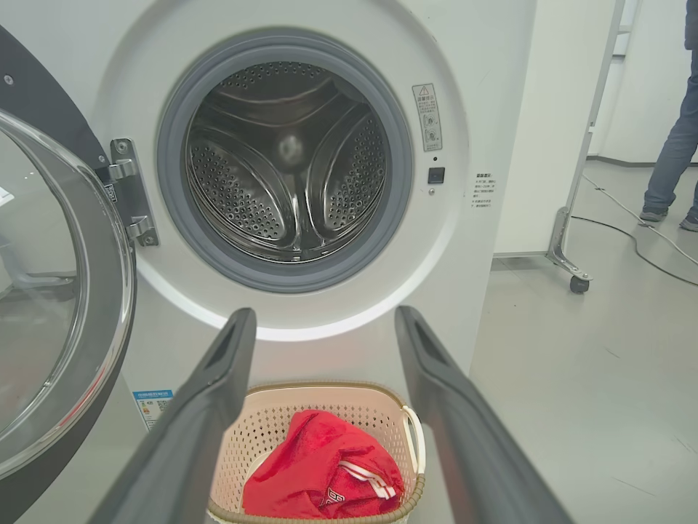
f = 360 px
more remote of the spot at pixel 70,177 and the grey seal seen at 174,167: grey seal seen at 174,167
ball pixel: Not found
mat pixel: Not found
